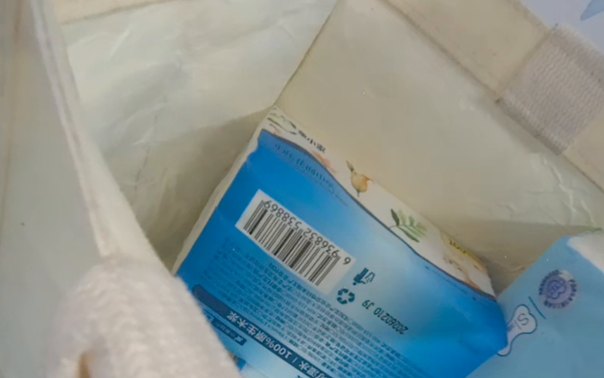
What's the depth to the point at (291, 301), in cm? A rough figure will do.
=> The camera is 22 cm from the point at (291, 301).
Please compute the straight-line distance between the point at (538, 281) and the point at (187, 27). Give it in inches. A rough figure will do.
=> Roughly 7 in.
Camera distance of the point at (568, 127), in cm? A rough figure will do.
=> 24 cm.
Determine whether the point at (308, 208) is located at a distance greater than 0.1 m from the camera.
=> yes
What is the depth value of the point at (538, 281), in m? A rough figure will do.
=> Depth: 0.23 m.
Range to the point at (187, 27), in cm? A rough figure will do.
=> Somewhere near 16 cm.
